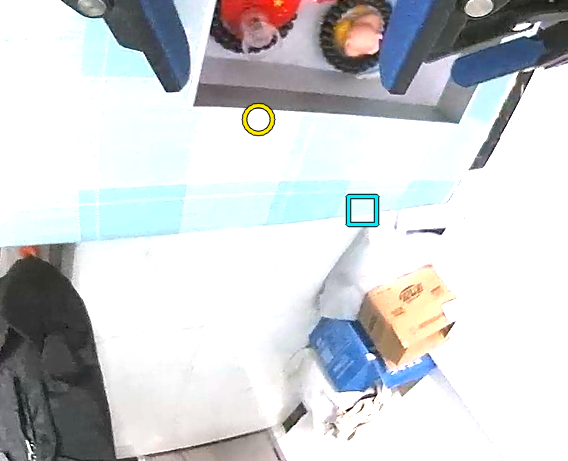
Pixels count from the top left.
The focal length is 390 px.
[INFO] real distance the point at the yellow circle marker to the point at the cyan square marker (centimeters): 15.6
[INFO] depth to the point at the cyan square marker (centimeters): 36.3
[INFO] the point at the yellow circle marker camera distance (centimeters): 24.6
